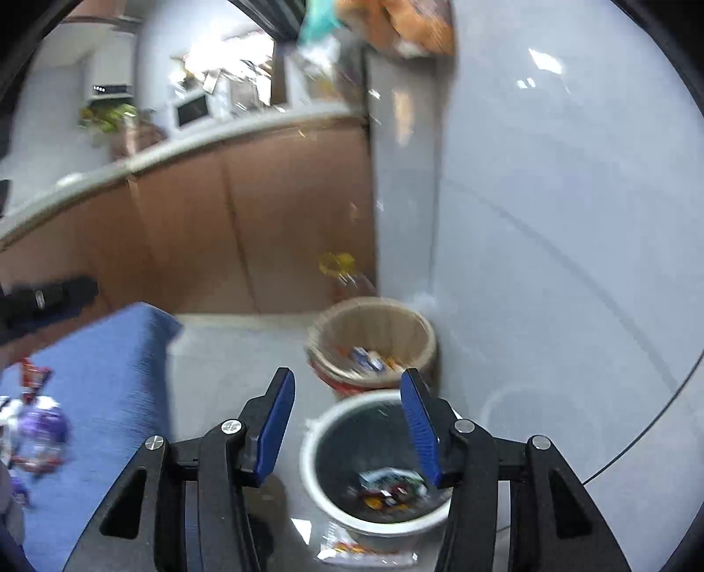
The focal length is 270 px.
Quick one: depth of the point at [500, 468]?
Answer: around 5.8 cm
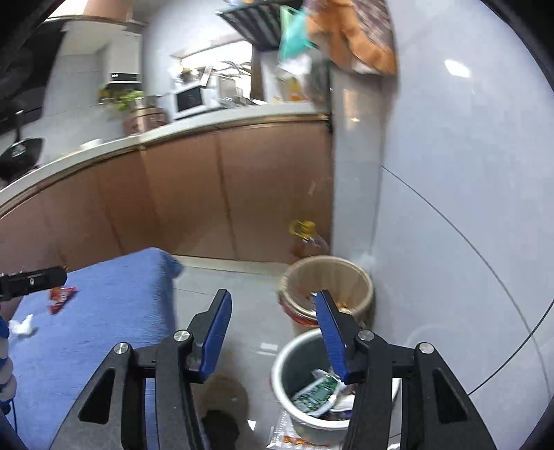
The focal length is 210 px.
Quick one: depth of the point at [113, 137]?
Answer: around 109.8 cm
